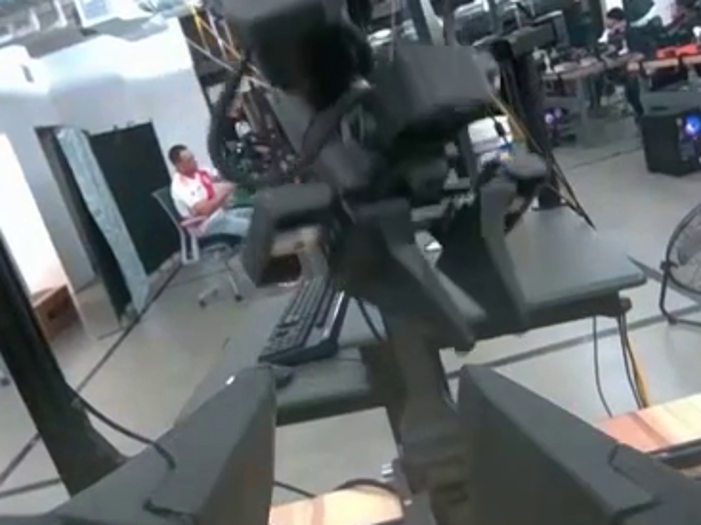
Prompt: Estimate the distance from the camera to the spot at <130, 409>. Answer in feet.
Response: ~11.9 feet.

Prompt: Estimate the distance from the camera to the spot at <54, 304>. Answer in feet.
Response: ~18.3 feet.

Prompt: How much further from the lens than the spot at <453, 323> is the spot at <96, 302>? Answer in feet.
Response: ~18.3 feet.

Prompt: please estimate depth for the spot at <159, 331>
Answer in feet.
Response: ~16.3 feet.

